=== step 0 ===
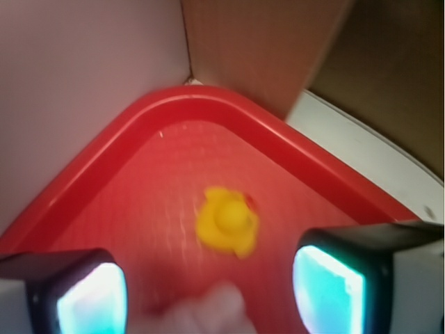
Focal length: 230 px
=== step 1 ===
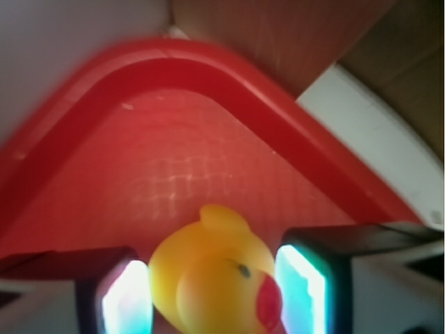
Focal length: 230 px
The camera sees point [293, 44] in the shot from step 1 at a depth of 86 mm.
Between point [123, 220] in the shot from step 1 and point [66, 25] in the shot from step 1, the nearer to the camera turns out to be point [66, 25] in the shot from step 1.
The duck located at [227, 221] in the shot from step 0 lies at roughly 116 mm from the camera.
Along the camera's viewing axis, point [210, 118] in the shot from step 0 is 159 mm out.
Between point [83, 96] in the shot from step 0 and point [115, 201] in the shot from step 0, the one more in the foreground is point [83, 96] in the shot from step 0.
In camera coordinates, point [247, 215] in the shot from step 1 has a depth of 123 mm.
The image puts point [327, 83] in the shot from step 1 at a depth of 133 mm.
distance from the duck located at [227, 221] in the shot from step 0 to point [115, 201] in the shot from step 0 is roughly 77 mm
